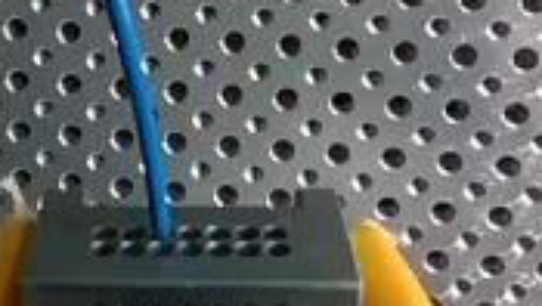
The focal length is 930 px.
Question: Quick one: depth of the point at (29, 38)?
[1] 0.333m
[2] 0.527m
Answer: [1] 0.333m

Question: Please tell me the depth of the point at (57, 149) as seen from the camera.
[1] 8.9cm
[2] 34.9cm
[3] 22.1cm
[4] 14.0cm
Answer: [2] 34.9cm

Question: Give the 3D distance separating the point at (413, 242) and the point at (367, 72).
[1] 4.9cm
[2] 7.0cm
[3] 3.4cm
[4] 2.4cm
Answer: [2] 7.0cm

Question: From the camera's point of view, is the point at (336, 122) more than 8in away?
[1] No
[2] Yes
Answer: [2] Yes

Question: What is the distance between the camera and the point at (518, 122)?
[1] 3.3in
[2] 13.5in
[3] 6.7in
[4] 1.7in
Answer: [2] 13.5in

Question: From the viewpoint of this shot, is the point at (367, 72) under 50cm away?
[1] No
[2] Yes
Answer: [2] Yes

